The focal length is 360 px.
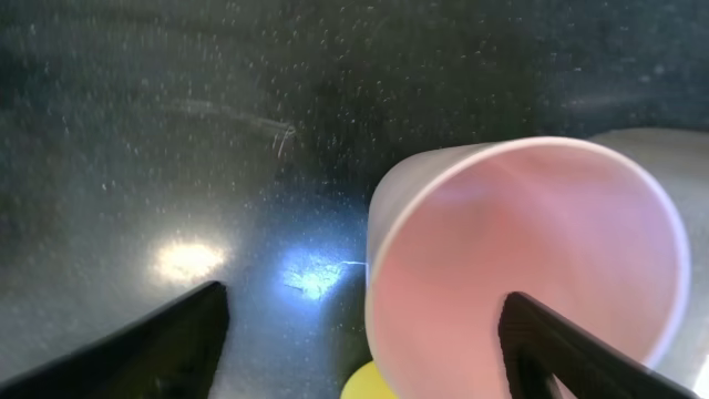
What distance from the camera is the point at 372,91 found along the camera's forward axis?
157mm

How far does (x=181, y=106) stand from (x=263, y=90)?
3.4 centimetres

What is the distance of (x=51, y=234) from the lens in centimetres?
15.0

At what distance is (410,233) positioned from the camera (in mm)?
170

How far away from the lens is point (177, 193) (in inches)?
6.04

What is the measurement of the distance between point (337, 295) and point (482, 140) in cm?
10.0

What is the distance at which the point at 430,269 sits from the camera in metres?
0.170

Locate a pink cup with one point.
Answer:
[521,266]

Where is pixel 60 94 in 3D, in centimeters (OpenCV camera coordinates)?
(-11.3, -4.2, 14.0)

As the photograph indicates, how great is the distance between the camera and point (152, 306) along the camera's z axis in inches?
6.36

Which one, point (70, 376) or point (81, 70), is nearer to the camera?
point (70, 376)

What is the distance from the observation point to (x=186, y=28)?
0.468 feet

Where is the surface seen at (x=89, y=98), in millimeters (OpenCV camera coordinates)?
(-103, -41, 142)

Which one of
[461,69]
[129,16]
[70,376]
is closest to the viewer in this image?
[70,376]

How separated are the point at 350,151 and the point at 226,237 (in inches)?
2.65

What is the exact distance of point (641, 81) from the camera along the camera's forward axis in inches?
6.88

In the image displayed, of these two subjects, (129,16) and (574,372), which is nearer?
(574,372)

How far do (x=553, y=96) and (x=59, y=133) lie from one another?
21.6 cm
